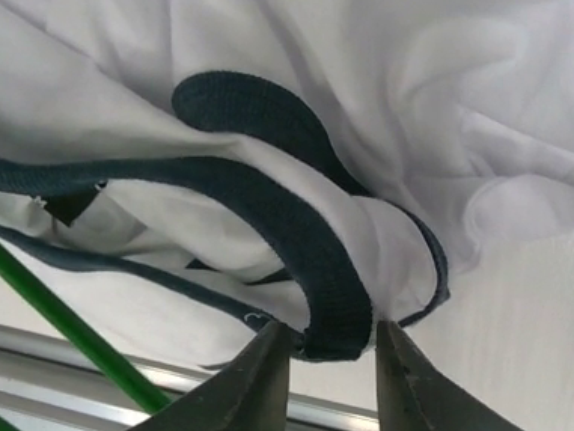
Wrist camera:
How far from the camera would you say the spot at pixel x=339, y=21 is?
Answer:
About 13.8 cm
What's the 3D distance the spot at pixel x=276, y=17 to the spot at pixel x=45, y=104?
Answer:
About 7.1 cm
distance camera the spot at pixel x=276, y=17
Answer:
About 15.8 cm
